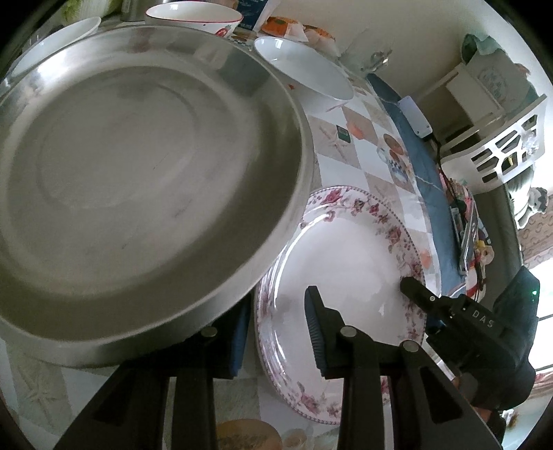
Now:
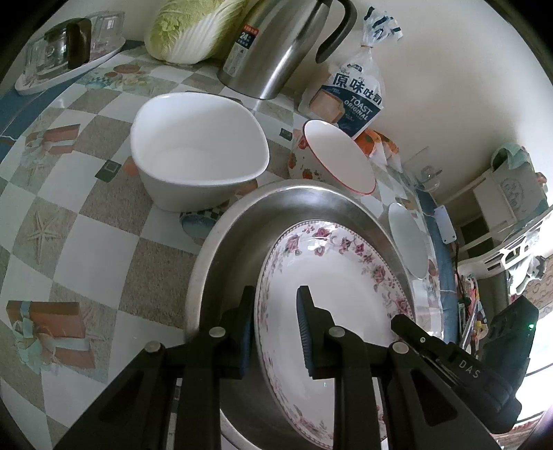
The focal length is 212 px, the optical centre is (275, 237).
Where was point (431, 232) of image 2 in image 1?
[394, 118]
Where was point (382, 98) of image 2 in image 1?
out of view
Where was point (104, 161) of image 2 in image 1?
out of view
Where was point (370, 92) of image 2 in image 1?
out of view
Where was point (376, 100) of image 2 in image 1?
out of view
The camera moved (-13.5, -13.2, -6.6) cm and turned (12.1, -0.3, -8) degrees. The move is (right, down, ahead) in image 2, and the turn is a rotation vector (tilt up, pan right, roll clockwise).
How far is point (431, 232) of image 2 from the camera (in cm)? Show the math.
Same point in image 1: (394, 118)
Lens distortion: too large to triangulate
Estimated depth ≈ 45.9 cm
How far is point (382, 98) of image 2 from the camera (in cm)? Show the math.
Same point in image 1: out of view, so can't triangulate
Estimated depth ≈ 28.7 cm
